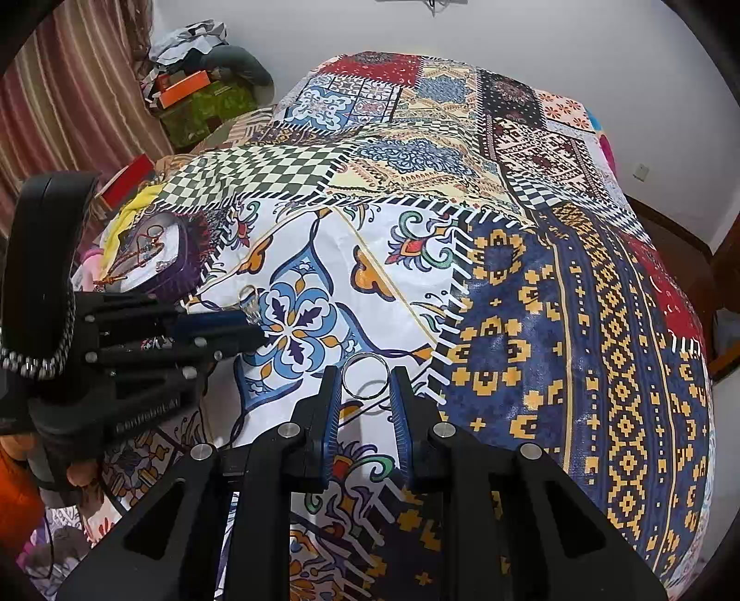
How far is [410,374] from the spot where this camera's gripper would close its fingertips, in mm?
29

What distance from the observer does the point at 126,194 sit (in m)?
0.81

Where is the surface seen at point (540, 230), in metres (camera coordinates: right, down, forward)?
(0.125, -0.052, 0.166)

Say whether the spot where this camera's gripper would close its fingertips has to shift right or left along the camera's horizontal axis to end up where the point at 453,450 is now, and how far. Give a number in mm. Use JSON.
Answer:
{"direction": "right", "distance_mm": 24}

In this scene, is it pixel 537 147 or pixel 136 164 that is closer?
pixel 537 147

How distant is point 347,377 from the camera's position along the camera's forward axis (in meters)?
0.16

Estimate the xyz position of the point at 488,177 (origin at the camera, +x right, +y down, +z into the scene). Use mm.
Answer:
(152, -153, 292)

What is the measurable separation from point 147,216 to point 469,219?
341mm

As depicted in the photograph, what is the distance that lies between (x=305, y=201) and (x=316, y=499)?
201 mm

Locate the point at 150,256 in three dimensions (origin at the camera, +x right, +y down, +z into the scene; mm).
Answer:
(-192, -45, 206)

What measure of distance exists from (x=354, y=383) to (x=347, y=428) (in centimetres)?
2.7

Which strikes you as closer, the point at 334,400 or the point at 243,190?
the point at 334,400

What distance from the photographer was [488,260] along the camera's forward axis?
0.17 metres

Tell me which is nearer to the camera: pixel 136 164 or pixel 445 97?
pixel 445 97

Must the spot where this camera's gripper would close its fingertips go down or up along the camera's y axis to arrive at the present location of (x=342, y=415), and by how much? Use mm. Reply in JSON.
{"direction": "down", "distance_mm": 22}

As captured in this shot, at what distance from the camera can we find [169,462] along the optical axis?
130 mm

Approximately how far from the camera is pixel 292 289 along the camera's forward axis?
18.9 centimetres

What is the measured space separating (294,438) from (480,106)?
0.62 meters

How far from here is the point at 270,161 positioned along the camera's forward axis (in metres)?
0.26

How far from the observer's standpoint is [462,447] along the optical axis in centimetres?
6.8

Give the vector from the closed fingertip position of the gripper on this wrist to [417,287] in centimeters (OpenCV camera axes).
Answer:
(3.3, -4.8, 4.1)

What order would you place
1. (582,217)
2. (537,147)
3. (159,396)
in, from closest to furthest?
(159,396), (582,217), (537,147)

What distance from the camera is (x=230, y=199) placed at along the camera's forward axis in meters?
0.24

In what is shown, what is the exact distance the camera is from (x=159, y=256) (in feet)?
0.67

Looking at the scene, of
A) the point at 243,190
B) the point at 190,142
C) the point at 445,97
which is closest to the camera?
the point at 243,190

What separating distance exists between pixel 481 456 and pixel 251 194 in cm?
24.7

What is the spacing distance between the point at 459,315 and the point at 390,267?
52 millimetres
